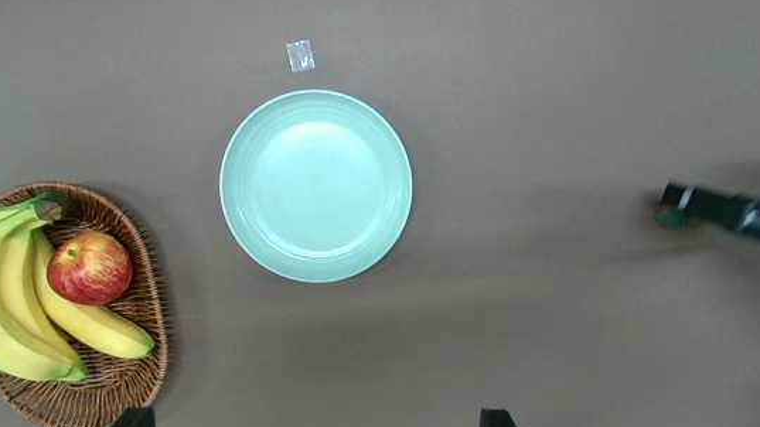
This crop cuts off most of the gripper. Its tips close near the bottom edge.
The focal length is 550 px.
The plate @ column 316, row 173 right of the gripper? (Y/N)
N

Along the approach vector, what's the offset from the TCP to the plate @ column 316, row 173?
0.420 meters

